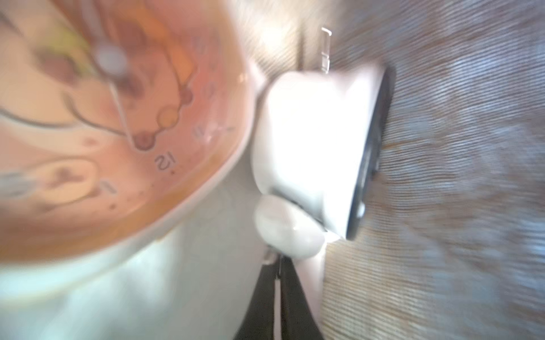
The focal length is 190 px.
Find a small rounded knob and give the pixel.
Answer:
(286, 229)

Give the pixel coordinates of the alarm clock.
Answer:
[118,132]

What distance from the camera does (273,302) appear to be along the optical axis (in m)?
0.066

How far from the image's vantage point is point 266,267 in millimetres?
84

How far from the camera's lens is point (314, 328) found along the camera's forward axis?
0.186 ft

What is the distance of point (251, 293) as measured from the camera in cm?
13.9

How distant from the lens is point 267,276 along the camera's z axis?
0.079 meters

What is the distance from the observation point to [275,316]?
0.325 feet

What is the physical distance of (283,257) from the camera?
0.096 meters

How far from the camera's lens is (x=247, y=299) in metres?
0.137
